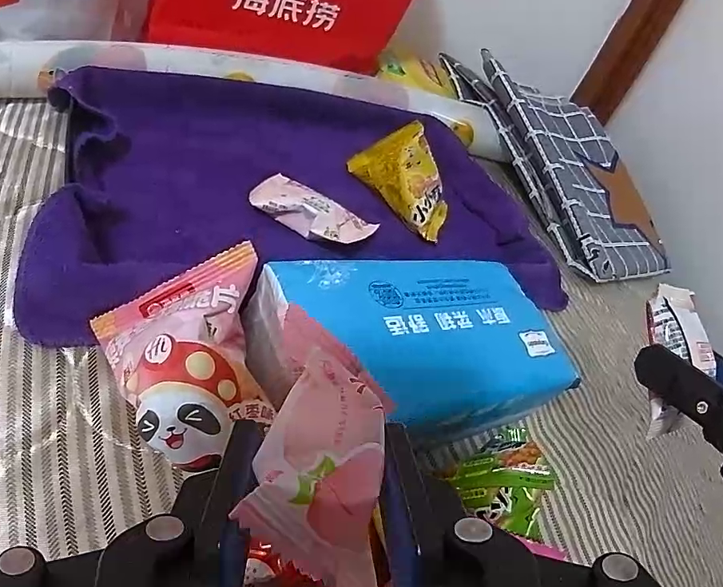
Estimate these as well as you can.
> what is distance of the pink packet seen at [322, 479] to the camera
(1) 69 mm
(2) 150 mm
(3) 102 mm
3
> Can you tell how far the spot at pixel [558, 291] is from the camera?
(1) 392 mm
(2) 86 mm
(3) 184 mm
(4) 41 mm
1
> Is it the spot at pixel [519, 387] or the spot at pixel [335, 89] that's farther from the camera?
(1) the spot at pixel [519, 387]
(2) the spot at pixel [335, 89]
2
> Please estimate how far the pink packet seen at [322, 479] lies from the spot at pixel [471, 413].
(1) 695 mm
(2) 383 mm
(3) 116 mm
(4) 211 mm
3
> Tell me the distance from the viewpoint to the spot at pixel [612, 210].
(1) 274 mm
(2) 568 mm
2
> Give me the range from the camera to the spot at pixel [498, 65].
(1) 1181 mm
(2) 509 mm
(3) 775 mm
2
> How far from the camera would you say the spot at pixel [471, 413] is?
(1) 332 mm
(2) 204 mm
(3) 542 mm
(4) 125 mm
2
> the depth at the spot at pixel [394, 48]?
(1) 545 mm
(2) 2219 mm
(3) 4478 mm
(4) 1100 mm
1
